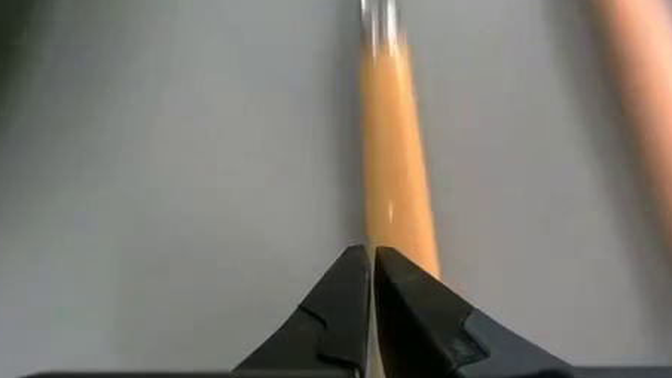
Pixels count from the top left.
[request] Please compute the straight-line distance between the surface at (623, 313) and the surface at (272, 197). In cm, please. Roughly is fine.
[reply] 10 cm
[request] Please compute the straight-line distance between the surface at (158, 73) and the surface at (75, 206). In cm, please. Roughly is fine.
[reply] 4 cm
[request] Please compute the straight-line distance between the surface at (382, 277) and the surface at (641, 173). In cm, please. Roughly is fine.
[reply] 9 cm
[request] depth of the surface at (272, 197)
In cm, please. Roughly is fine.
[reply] 13 cm
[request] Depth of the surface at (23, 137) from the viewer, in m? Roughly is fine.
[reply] 0.14 m
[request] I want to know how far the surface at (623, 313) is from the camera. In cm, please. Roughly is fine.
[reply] 13 cm
